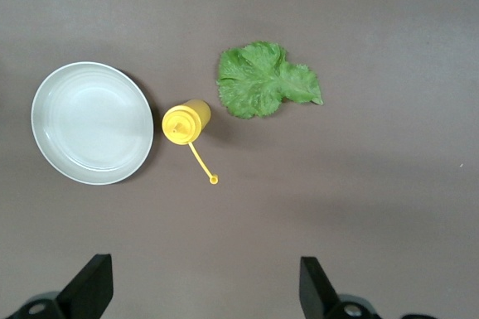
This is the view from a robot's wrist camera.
A vertical partition drawn in the image halfway between the yellow squeeze bottle near x=184, y=121 and the green lettuce leaf near x=256, y=79 splits the picture in two. Which part holds the green lettuce leaf near x=256, y=79: left or right?
Right.
Is the green lettuce leaf near x=256, y=79's center x pixel coordinate less than the yellow squeeze bottle near x=184, y=121's?
No.
